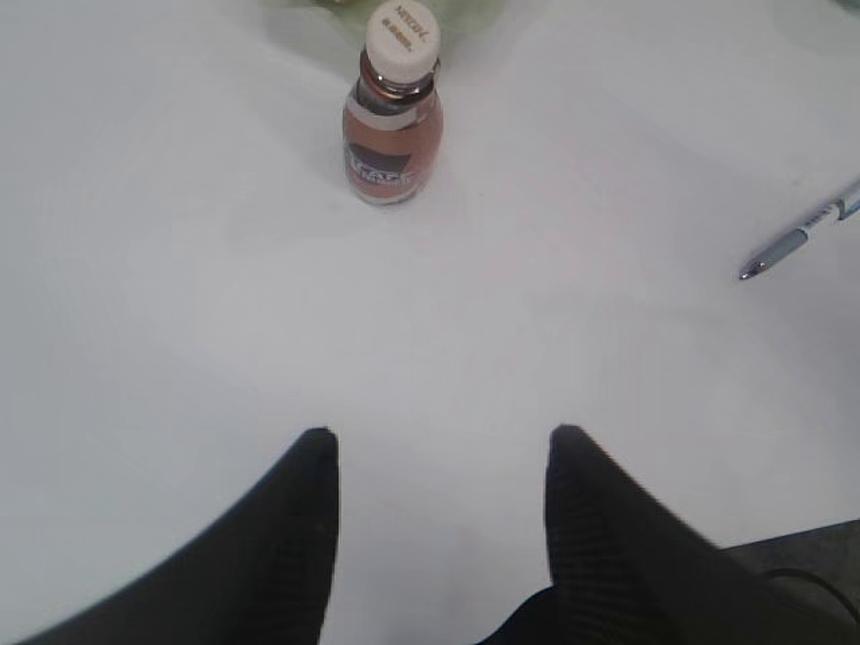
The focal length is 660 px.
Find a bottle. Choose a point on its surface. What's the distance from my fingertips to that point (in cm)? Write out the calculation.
Where the fingertips would meet: at (443, 475), depth ≈ 12.0 cm
Bottle: at (393, 110), depth ≈ 32.2 cm
Ahead = object depth - fingertip depth = 32.2 - 12.0 = 20.2 cm
Right of the fingertips ≈ -2.1 cm
Down from the fingertips ≈ -12.4 cm
Distance = √(ahead² + right² + down²) = √(20.2² + (-2.1)² + (-12.4)²) = 23.8 cm
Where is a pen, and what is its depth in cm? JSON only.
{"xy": [837, 211], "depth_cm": 47.2}
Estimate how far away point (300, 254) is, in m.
0.431
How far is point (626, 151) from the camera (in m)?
0.466
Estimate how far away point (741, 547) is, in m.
0.437
